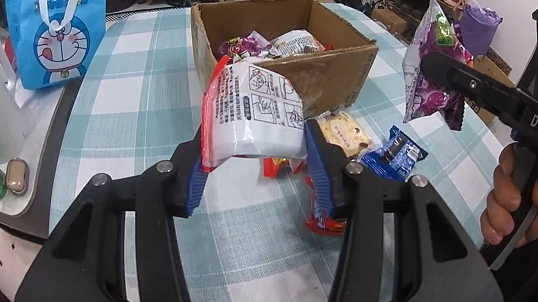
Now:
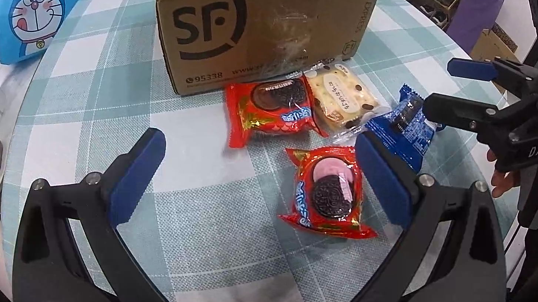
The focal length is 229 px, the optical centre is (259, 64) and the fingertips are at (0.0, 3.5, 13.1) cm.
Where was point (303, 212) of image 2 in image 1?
[320, 218]
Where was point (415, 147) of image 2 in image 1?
[399, 174]
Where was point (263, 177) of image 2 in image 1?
[288, 197]
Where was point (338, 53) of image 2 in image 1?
[342, 102]
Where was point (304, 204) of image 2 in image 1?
[320, 213]
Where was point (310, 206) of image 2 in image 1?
[323, 214]
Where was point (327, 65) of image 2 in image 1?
[333, 112]
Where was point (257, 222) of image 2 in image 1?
[286, 229]
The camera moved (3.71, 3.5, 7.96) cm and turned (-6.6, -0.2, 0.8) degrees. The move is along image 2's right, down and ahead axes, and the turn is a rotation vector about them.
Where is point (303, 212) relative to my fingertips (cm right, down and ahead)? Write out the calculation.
Same point in image 1: (320, 218)
Lens distortion: too large to triangulate
Depth ≈ 13.9 cm
Right of the camera ≈ 3.2 cm
Down from the camera ≈ 10.8 cm
From the fingertips = (right, down, depth) − fingertips = (3.2, 10.8, 13.9) − (0.0, 3.5, 13.1) = (3.2, 7.3, 0.8) cm
Between the fingers? no
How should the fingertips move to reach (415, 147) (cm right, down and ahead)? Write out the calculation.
Same point in image 1: (399, 174)
Lens distortion: too large to triangulate
Depth ≈ 18.4 cm
Right of the camera ≈ 16.2 cm
Down from the camera ≈ 8.6 cm
From the fingertips = (right, down, depth) − fingertips = (16.2, 8.6, 18.4) − (0.0, 3.5, 13.1) = (16.2, 5.1, 5.3) cm
Between the fingers? no
